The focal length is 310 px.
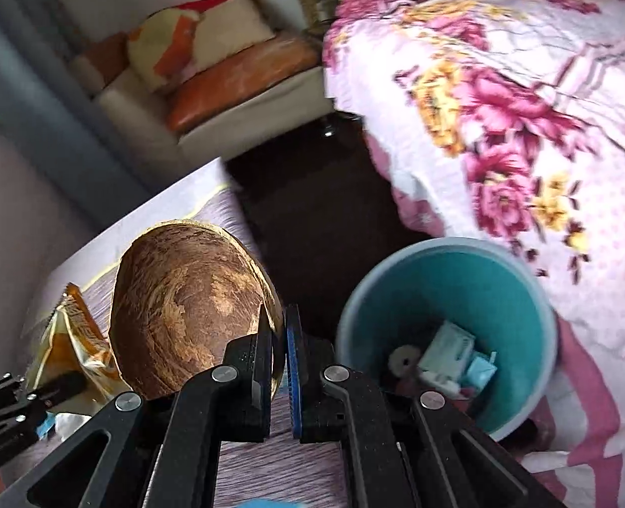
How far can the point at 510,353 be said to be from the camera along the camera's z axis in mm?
335

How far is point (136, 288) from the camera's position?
5.60 inches

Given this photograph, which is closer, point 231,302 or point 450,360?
point 231,302

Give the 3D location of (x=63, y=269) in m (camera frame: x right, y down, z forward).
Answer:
(-0.530, 0.042, 0.504)

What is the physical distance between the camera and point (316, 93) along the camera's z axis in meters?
1.076

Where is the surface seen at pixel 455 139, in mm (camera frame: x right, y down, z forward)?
(175, -134, 326)

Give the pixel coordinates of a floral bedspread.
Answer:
[533, 114]

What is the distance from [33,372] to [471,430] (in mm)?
252

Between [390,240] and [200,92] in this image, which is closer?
[390,240]

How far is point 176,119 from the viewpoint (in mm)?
1030

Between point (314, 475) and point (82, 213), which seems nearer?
point (314, 475)

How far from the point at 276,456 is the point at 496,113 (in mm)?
383

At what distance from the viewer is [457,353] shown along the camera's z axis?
396 mm

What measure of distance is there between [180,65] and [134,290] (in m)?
1.471

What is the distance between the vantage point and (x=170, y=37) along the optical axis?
1.085m

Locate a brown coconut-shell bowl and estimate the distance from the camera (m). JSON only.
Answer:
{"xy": [187, 309], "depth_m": 0.152}

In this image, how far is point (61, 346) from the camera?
0.159 meters

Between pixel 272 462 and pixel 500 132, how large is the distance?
0.369 meters

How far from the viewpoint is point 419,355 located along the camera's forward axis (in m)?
0.434
